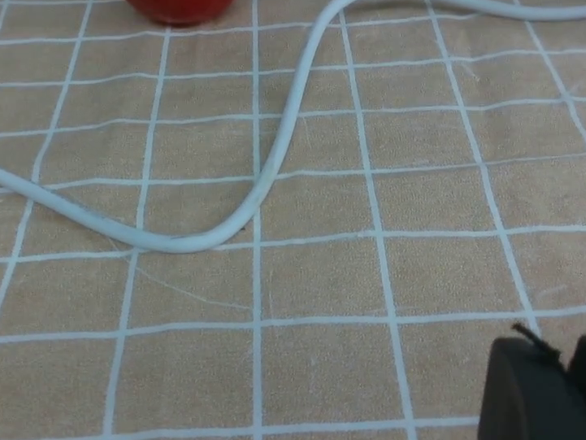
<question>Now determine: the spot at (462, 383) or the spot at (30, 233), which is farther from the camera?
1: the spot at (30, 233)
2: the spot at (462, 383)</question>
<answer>1: the spot at (30, 233)</answer>
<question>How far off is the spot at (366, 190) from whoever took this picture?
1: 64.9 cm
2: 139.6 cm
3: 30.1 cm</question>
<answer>3: 30.1 cm</answer>
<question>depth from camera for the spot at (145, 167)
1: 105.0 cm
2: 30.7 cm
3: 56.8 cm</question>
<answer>2: 30.7 cm</answer>
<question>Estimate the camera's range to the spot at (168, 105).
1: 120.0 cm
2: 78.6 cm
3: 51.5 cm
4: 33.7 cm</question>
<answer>4: 33.7 cm</answer>
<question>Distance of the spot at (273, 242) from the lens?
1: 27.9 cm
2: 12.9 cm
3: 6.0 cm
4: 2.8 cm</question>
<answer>1: 27.9 cm</answer>
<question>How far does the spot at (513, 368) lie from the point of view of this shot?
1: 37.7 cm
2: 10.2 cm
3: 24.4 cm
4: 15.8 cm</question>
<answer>2: 10.2 cm</answer>
